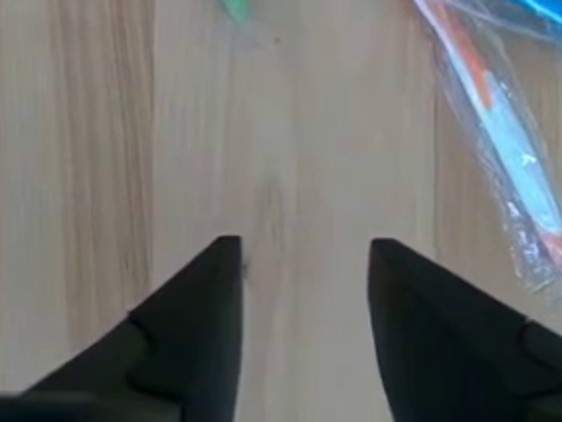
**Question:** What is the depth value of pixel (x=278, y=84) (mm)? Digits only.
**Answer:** 206

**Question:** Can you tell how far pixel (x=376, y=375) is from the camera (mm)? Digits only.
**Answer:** 220

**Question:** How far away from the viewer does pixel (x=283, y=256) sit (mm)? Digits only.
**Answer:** 211

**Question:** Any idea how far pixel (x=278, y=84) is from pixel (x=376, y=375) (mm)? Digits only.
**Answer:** 101

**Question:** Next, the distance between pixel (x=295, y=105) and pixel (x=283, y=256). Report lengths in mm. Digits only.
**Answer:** 49

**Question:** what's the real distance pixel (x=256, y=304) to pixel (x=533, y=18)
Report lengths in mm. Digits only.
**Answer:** 132

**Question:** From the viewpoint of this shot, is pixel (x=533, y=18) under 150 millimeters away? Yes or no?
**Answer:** no

